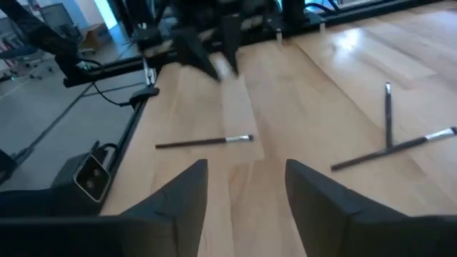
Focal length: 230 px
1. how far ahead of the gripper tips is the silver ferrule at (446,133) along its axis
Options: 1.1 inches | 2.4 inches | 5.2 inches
5.2 inches
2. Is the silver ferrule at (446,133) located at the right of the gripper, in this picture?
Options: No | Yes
Yes
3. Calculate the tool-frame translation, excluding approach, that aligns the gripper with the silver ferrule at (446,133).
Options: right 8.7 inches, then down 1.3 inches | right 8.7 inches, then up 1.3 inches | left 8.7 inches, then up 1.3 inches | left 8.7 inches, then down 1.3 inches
right 8.7 inches, then down 1.3 inches
